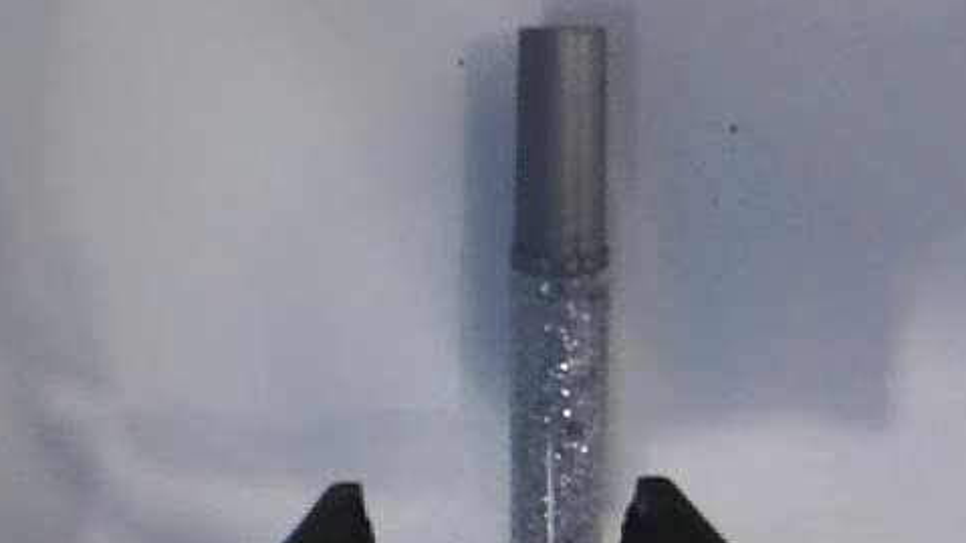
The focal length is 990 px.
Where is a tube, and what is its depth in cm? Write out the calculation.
Position in the image: (555, 463)
Opposite edges: (510, 424), (605, 425)
Size in the image = √((605 − 510)² + (425 − 424)²) = 95 px
Actual size ≈ 1.4 cm
Distance = focal length × actual size ÷ size in the image = 990 × 1.4 ÷ 95 = 14.6 cm
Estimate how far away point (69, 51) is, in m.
0.153
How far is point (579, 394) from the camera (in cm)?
14.0
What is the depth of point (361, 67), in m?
0.145
